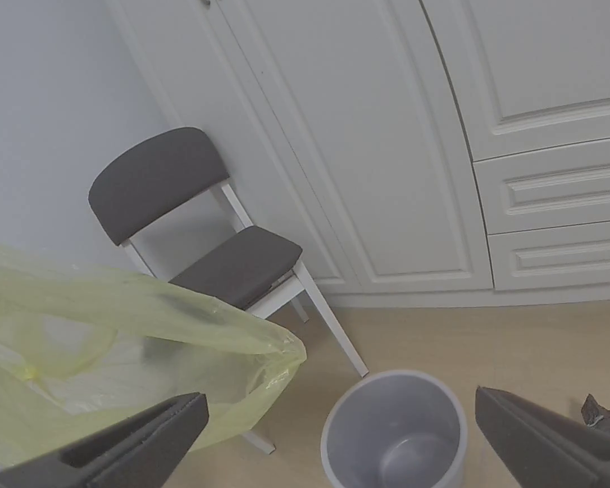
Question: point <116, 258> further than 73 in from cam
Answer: nope

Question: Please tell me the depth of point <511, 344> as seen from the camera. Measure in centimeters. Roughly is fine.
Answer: 60 cm

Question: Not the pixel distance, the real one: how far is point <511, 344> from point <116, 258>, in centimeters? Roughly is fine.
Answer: 122 cm

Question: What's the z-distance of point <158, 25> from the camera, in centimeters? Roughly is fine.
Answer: 66 cm

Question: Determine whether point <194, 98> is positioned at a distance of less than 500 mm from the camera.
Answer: nope

